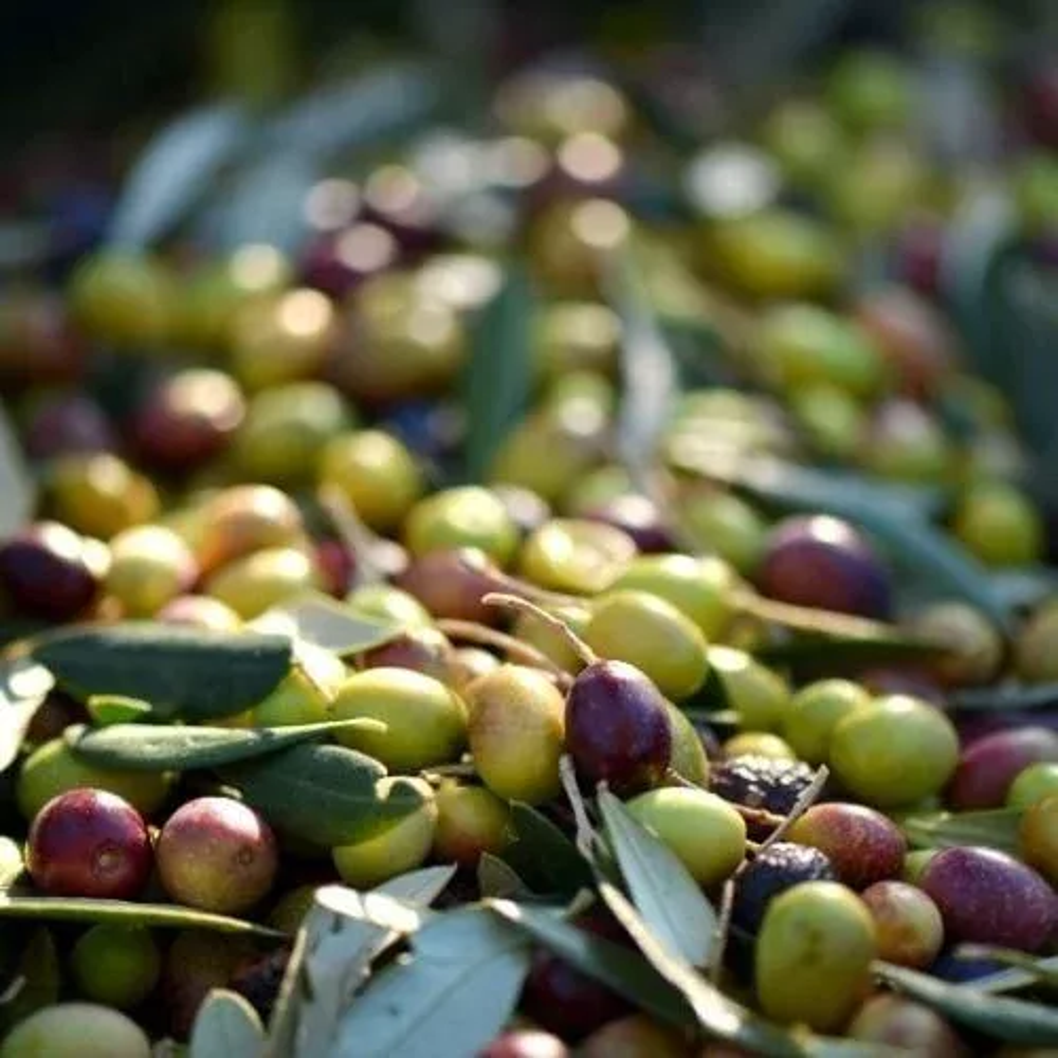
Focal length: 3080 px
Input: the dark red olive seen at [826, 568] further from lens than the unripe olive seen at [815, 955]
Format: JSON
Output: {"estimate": true}
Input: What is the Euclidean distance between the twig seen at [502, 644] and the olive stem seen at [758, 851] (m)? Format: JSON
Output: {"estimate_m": 0.06}
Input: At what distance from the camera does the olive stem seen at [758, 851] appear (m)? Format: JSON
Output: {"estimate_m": 0.40}
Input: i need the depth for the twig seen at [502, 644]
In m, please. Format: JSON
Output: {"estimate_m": 0.44}
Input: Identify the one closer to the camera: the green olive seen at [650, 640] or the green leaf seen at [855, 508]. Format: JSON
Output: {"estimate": "green olive"}
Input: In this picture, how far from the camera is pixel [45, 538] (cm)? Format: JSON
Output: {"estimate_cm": 48}
